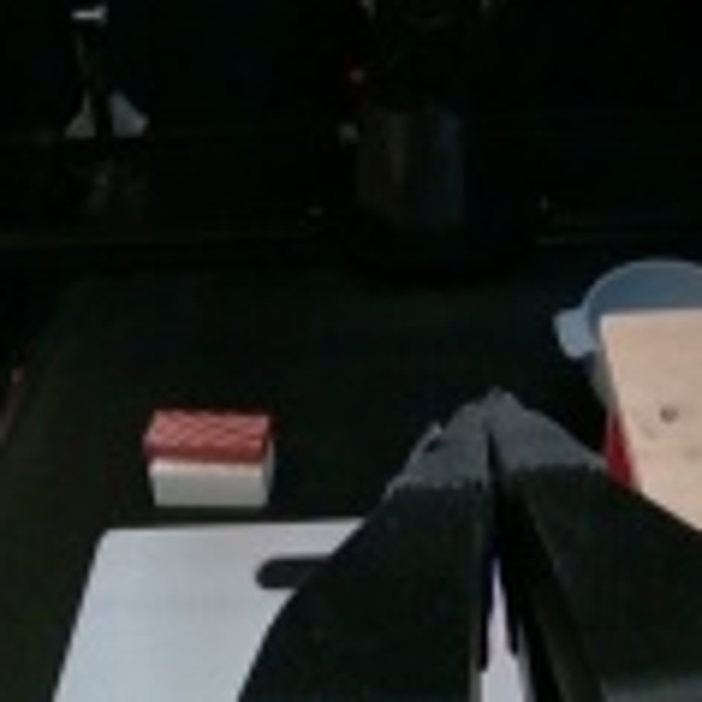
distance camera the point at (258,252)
approximately 81.4 cm
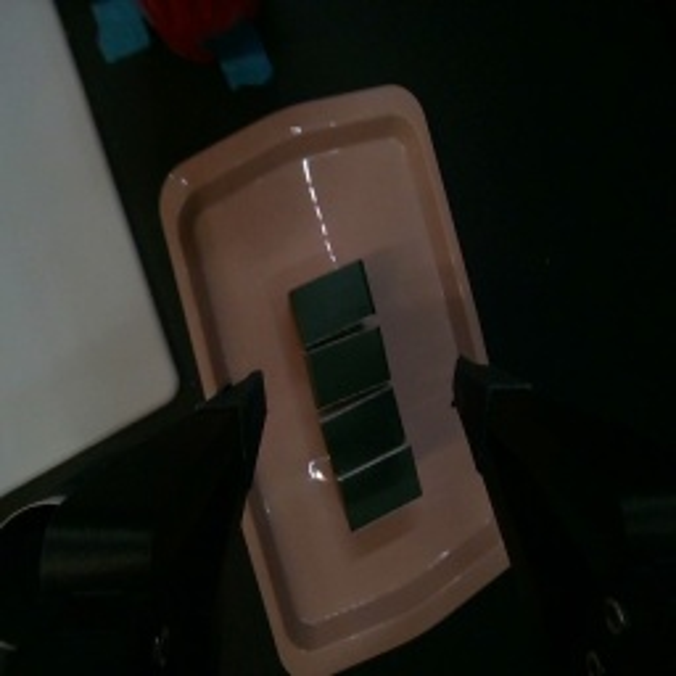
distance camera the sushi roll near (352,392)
approximately 20.1 cm
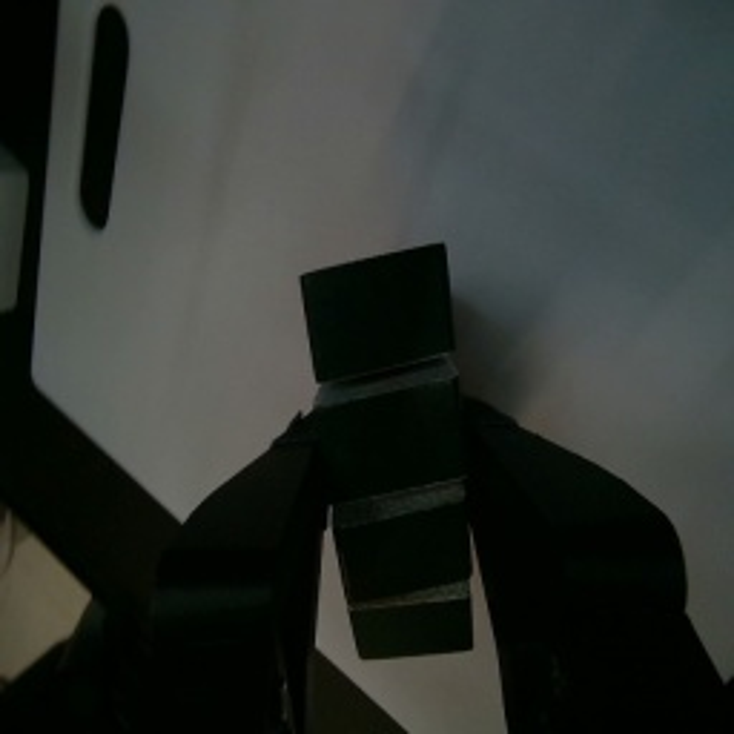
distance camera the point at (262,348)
approximately 23.5 cm
